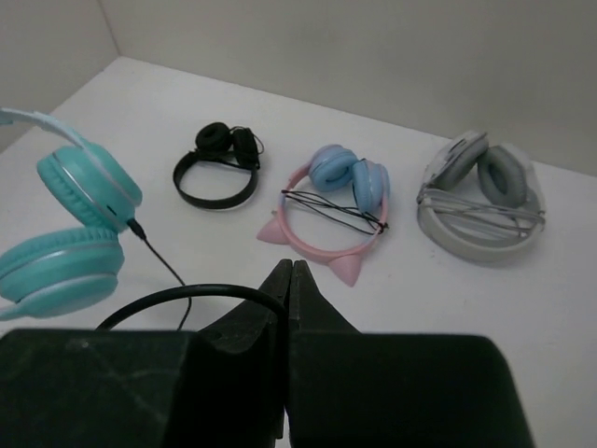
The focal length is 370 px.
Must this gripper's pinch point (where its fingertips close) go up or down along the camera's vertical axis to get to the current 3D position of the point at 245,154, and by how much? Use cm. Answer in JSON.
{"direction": "up", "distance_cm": 13.5}

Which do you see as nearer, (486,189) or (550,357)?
(550,357)

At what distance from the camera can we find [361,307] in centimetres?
52.9

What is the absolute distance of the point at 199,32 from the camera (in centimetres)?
75.4

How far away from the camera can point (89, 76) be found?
0.816 m

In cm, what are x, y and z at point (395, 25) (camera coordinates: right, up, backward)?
(14.9, 32.9, -61.1)

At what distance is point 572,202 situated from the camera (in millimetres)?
663

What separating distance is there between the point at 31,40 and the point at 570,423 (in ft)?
3.446

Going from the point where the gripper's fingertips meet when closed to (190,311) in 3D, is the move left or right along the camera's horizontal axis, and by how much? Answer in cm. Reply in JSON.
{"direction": "left", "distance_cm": 15.8}

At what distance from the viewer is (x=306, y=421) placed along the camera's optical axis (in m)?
0.029

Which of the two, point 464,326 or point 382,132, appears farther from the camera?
point 382,132

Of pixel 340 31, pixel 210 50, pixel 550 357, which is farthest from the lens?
pixel 210 50

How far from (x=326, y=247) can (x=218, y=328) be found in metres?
0.507

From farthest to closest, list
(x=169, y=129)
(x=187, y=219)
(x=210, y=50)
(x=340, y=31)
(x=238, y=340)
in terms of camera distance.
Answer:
(x=210, y=50) > (x=169, y=129) > (x=340, y=31) > (x=187, y=219) > (x=238, y=340)

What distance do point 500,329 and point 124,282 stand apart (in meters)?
0.549

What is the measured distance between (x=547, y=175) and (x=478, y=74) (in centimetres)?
24.6

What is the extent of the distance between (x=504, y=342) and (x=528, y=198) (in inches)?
9.33

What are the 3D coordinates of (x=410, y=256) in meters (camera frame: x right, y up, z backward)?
(0.166, -0.055, -0.582)

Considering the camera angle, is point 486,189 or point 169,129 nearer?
point 486,189

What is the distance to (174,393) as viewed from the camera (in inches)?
1.21

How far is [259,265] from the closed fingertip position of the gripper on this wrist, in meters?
0.421

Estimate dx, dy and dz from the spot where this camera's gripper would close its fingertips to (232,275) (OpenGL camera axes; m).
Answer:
(-0.105, -0.062, -0.401)

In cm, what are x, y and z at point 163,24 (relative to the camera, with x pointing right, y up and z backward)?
(-30.4, 41.7, -77.0)

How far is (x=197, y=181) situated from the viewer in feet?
2.151

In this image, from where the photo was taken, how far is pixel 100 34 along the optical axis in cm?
81.1

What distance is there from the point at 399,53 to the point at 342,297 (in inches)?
17.22

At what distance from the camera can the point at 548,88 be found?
0.605 metres
